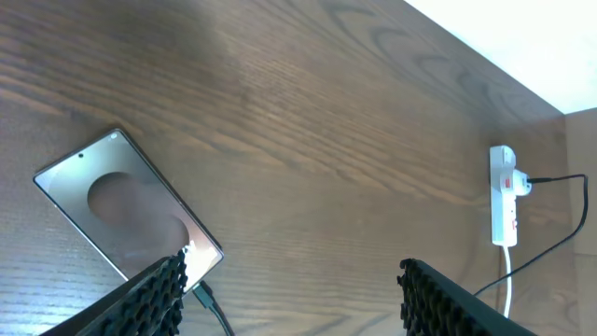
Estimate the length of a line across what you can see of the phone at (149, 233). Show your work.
Actual size ≈ 16.3 cm
Endpoints: (74, 151), (195, 284)
Apparent size = √((195 − 74)² + (284 − 151)²) = 180 px
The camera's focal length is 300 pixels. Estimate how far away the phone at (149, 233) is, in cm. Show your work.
Distance = focal length × actual size / apparent size = 300 × 16.3 / 180 = 27.2 cm
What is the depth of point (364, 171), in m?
0.450
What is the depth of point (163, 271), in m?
0.083
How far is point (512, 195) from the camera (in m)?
0.621
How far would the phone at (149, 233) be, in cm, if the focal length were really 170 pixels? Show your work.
Distance = focal length × actual size / apparent size = 170 × 16.3 / 180 = 15.4 cm
